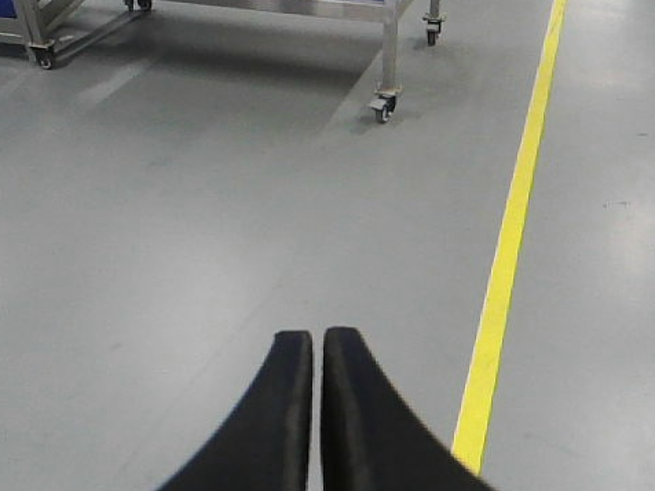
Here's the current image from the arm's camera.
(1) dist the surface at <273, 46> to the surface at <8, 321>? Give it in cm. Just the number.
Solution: 172
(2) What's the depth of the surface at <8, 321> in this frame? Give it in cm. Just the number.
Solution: 157
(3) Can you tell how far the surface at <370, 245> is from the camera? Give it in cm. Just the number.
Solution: 177
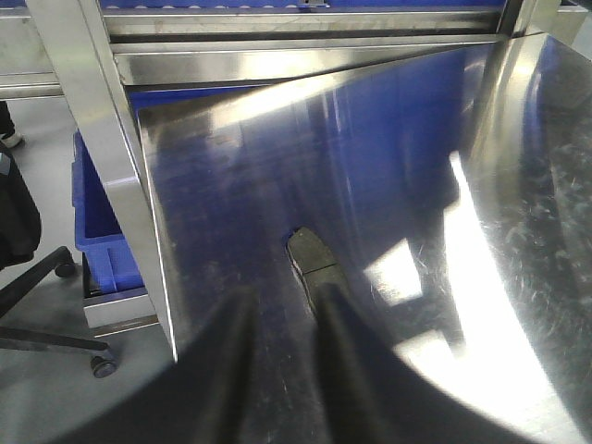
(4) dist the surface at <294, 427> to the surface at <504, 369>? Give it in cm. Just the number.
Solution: 15
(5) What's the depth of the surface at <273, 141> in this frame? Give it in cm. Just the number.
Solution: 52
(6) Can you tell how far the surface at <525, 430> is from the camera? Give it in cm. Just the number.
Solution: 29
